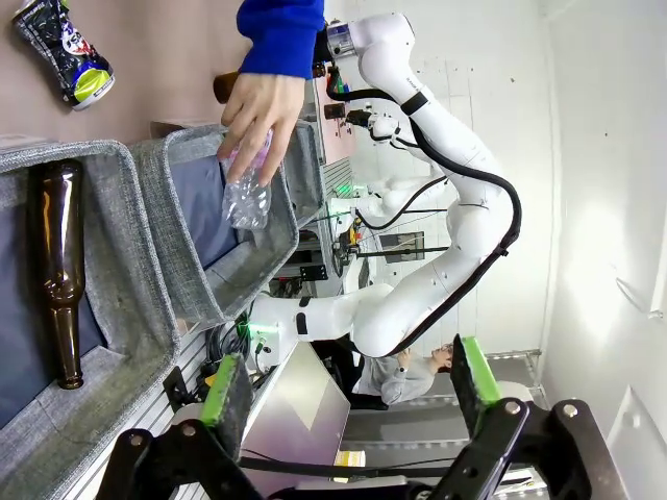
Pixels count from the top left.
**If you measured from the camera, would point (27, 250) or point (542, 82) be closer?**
point (27, 250)

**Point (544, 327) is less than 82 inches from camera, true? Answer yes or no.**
no

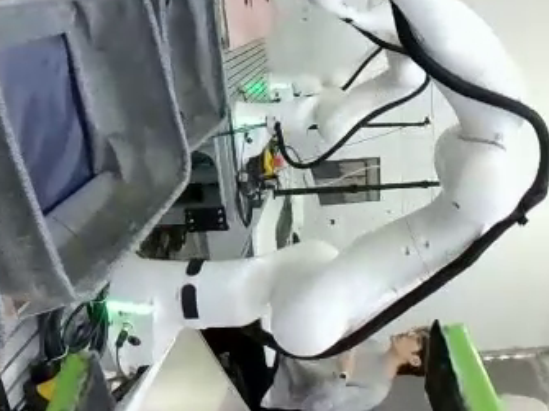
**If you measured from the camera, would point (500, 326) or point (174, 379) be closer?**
point (174, 379)

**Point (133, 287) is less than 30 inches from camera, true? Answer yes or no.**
no

